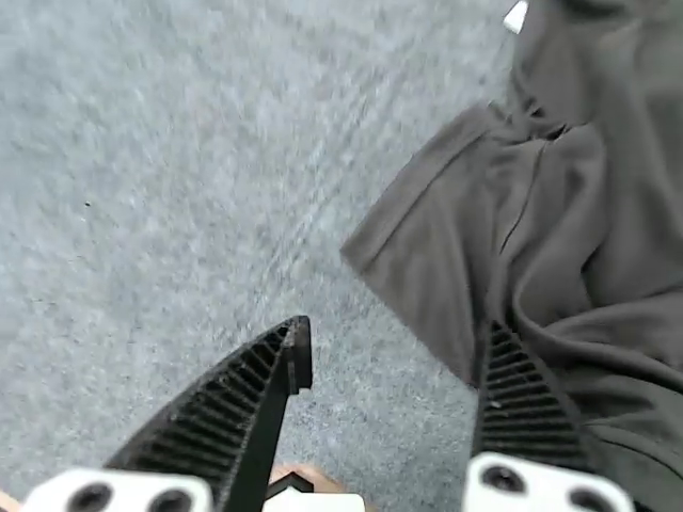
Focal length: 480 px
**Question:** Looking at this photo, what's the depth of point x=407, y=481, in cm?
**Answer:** 25.1cm

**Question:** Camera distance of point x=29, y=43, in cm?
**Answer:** 26.6cm

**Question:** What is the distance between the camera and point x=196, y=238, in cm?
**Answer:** 26.0cm

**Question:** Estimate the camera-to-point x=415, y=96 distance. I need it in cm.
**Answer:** 25.4cm

